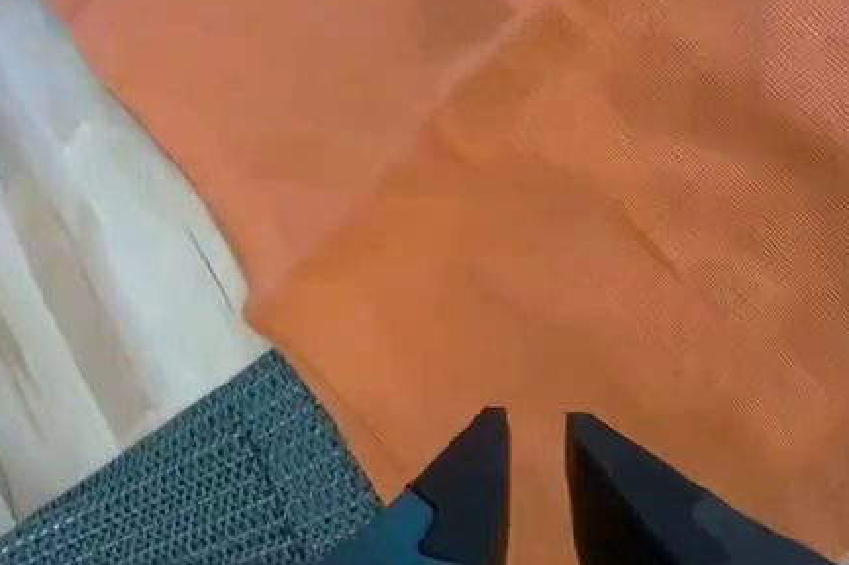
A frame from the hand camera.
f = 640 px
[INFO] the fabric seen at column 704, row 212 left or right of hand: right
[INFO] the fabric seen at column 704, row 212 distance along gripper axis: 0.029 m
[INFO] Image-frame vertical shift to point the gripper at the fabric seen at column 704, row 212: up
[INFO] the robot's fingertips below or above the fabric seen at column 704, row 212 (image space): below
